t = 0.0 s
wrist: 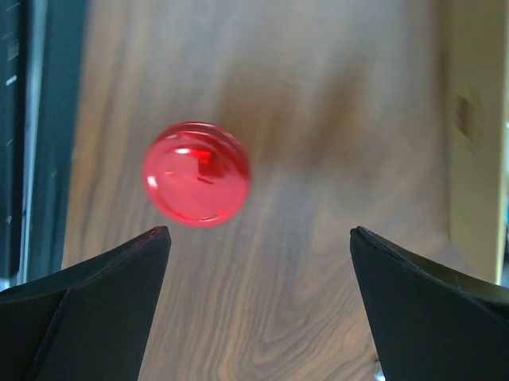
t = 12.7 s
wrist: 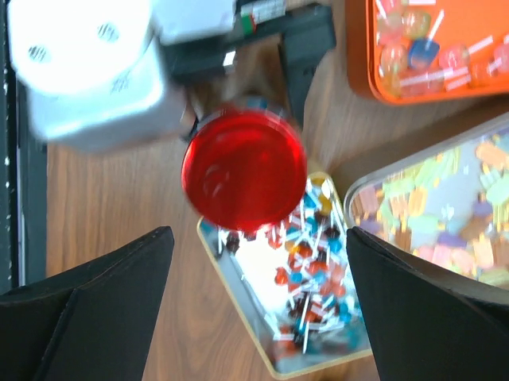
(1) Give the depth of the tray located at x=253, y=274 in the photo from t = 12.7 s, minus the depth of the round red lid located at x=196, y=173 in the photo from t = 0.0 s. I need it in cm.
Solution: 14.5
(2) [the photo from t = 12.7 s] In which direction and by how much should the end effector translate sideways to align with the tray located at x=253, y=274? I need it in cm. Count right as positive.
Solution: -0.7
